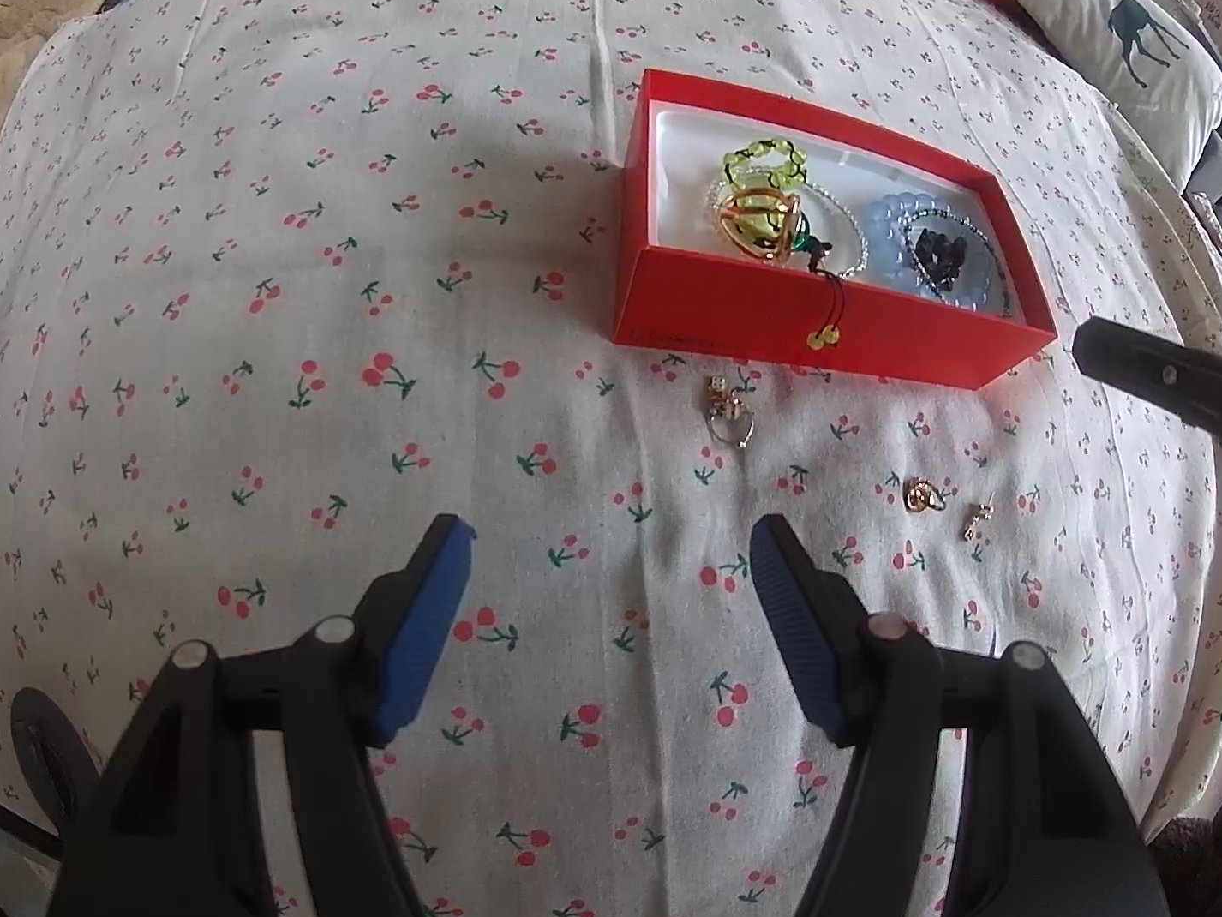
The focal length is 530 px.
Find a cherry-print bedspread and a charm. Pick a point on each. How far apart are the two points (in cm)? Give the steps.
Cherry-print bedspread: pixel (286, 281), depth ≈ 17.0 cm
Charm: pixel (724, 415), depth ≈ 18.1 cm
Gap in the image plane ≈ 16.9 cm
Depth gap = 18.1 - 17.0 = 1.1 cm
Straight-line distance = √(gap in the image plane² + depth gap²) = √(16.9² + 1.1²) = 16.9 cm
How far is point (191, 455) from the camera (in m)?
0.140
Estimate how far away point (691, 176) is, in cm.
17.6
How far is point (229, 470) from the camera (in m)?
0.141
